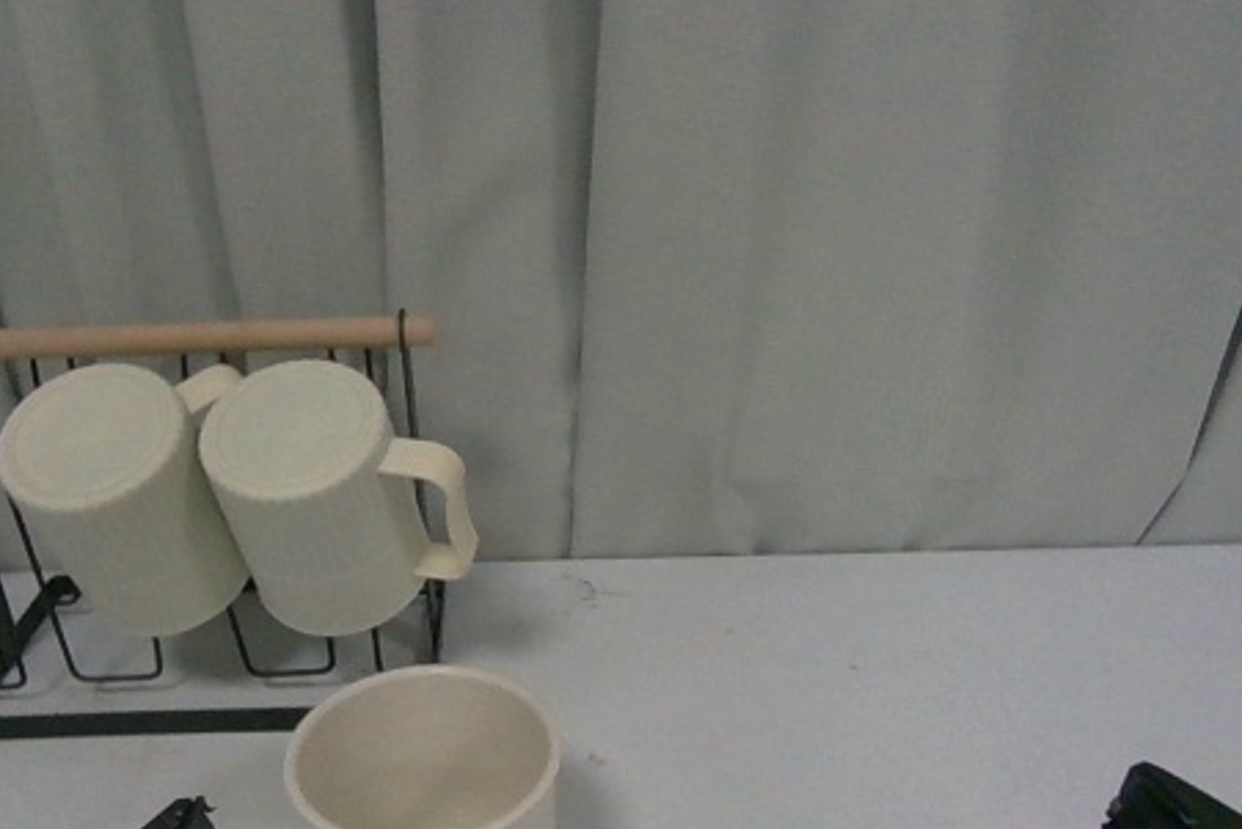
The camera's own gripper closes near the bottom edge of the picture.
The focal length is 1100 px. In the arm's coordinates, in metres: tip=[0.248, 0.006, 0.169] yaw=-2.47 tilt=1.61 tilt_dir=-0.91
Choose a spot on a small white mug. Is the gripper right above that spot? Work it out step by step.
Small white mug: pixel (95, 455)
Going straight down, the gripper lands: below the picture
Gap right in the picture: about -0.177 m
Gap up in the picture: about 0.314 m
Picture right, in the arm's axes = (cos(yaw), sin(yaw)) = (cos(-2.47), sin(-2.47)) = (-0.783, -0.622)
Picture up, in the arm's axes = (-sin(yaw), cos(yaw)) = (0.622, -0.783)
Move = gap right * picture right + gap up * picture up = -0.177 * (-0.783, -0.622) + 0.314 * (0.622, -0.783) = (0.334, -0.136) m
Goal = tip + move = (0.248, 0.006) + (0.334, -0.136) = (0.582, -0.130) m
Distance to move = sqrt(0.334^2 + (-0.136)^2) = 0.361 m
Lined up (within 0.02 m)? 0.361 >= 0.02, so no
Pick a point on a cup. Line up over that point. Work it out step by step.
Cup: pixel (419, 772)
Going straight down, the gripper lands: below the picture
Gap right in the picture: about -0.057 m
Gap up in the picture: about 0.274 m
Picture right, in the arm's axes = (cos(yaw), sin(yaw)) = (cos(-2.47), sin(-2.47)) = (-0.783, -0.622)
Picture up, in the arm's axes = (-sin(yaw), cos(yaw)) = (0.622, -0.783)
Move = gap right * picture right + gap up * picture up = -0.057 * (-0.783, -0.622) + 0.274 * (0.622, -0.783) = (0.215, -0.179) m
Goal = tip + move = (0.248, 0.006) + (0.215, -0.179) = (0.463, -0.173) m
Distance to move = sqrt(0.215^2 + (-0.179)^2) = 0.280 m
Lined up before the move (within 0.02 m)? 0.280 >= 0.02, so no
